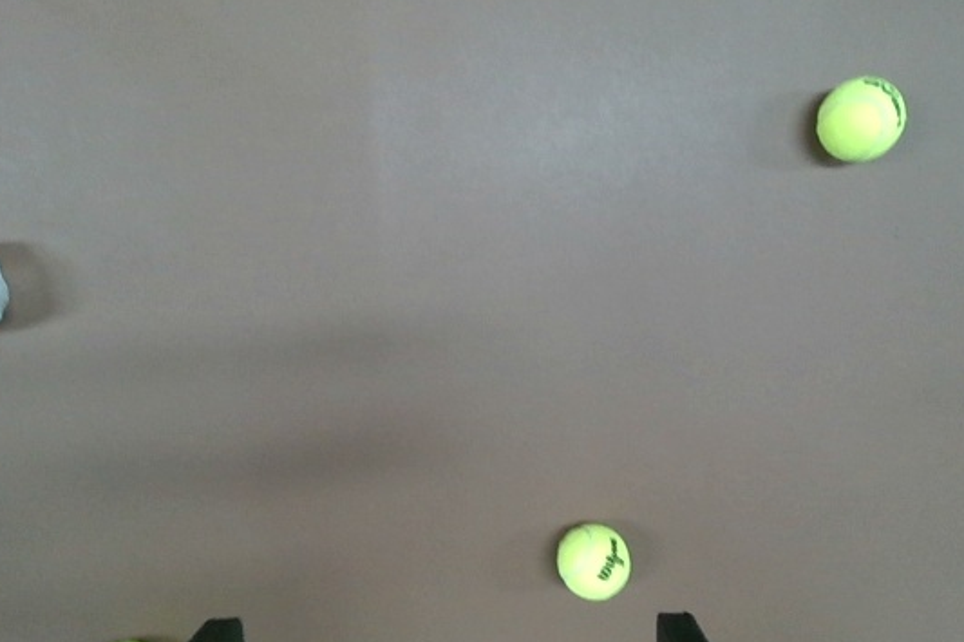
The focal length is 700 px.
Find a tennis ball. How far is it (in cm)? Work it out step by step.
Location: (861, 122)
Edge pixels: (832, 91), (889, 147)
Size in the image = sqrt((889 - 832)**2 + (147 - 91)**2) = 80 px
Physical size ~ 6.5 cm
Depth = focal length * physical size / size in the image = 700 * 6.5 / 80 = 56.9 cm
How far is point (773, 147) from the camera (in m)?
0.616
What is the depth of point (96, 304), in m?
0.618
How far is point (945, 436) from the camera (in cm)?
68.8
